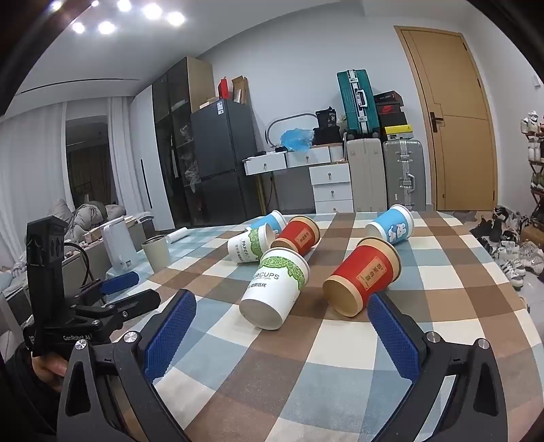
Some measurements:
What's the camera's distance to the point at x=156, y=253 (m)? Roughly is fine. 0.6 m
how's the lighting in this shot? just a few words bright, with ceiling lights on
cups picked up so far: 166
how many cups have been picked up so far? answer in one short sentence 166 cups have been picked up so far.
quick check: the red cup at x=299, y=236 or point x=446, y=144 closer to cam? the red cup at x=299, y=236
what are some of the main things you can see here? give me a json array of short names ["paper cups", "suitcases", "door", "dark tall cabinet", "white drawers", "shoes", "curtains", "black gripper"]
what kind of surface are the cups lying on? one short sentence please they're lying on a flat surface with a patchwork of blue, brown and cream rectangles.
